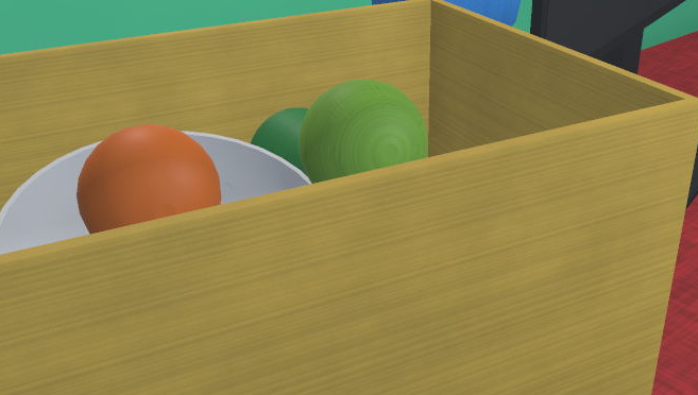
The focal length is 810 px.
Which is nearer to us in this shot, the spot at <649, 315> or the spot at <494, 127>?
The spot at <649, 315>.
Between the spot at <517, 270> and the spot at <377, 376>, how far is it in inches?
3.3 inches.
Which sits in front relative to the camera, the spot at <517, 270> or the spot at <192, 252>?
The spot at <192, 252>.
